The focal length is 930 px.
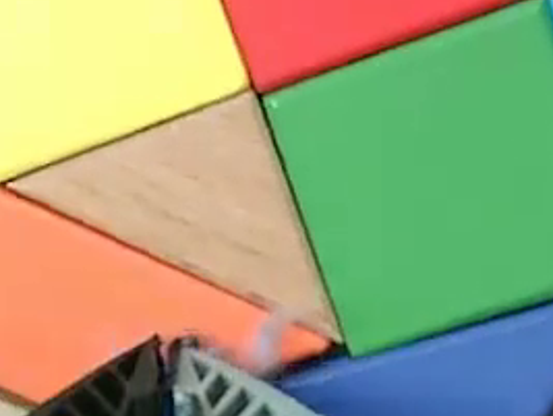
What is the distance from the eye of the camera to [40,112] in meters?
0.120

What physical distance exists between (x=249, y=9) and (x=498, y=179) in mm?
37

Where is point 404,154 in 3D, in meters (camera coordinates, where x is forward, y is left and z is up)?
(0.117, -0.016, 0.007)

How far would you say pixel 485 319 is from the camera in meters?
0.121

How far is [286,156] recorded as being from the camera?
4.65 inches

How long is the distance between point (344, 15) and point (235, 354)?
0.047 meters

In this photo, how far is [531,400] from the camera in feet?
0.401

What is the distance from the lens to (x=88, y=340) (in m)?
0.127

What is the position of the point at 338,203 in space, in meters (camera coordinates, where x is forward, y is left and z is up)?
(0.119, -0.008, 0.001)

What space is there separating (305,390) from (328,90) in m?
0.039

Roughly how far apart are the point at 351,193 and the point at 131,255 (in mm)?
30

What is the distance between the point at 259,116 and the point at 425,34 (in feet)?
0.073

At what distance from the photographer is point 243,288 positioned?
123 millimetres

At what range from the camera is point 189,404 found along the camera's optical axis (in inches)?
4.55

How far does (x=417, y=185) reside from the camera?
0.118 m

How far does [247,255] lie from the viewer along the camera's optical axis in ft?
0.400

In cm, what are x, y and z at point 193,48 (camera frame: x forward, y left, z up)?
(11.7, 1.0, 2.0)
